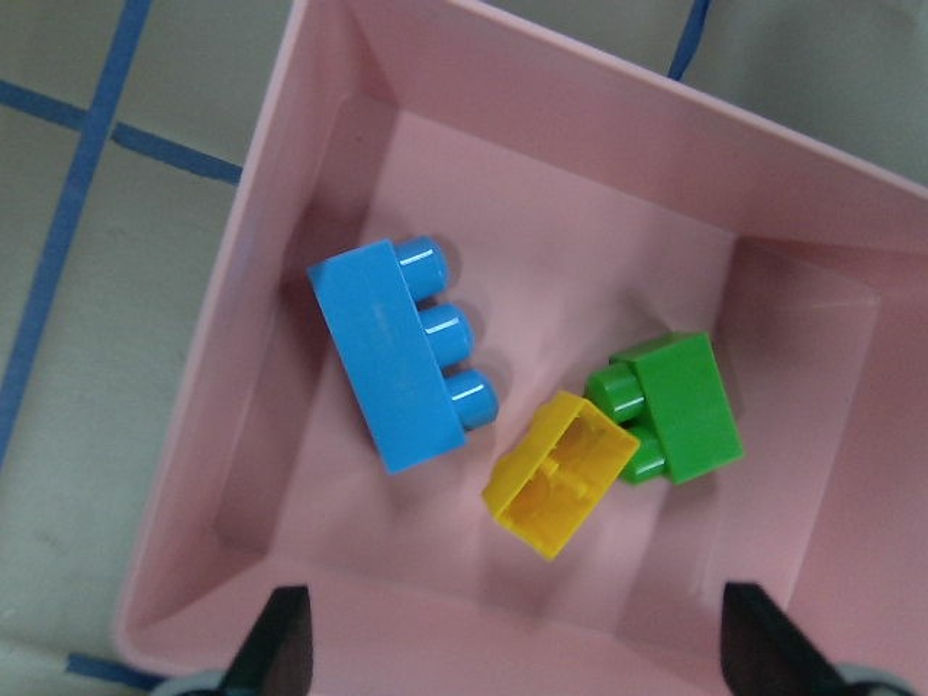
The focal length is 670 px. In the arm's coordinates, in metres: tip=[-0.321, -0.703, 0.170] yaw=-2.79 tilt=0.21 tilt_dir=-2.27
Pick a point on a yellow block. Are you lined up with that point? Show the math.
Yellow block: pixel (545, 486)
Going straight down, the gripper lands at: (433, 465)
Gap right in the image ≈ 0.044 m
Gap up in the image ≈ -0.003 m
Image right, in the arm's axes = (cos(yaw), sin(yaw)) = (cos(-2.79), sin(-2.79)) = (-0.939, -0.344)
Image up, in the arm's axes = (-sin(yaw), cos(yaw)) = (0.344, -0.939)
Move = gap right × image right + gap up × image up = 0.044 × (-0.939, -0.344) + (-0.003) × (0.344, -0.939) = (-0.042, -0.012) m
New position = tip + move = (-0.321, -0.703) + (-0.042, -0.012) = (-0.363, -0.715) m
Distance to move = √((-0.042)² + (-0.012)²) = 0.044 m
Lined up (within 0.02 m)? 0.044 ≥ 0.02, so no
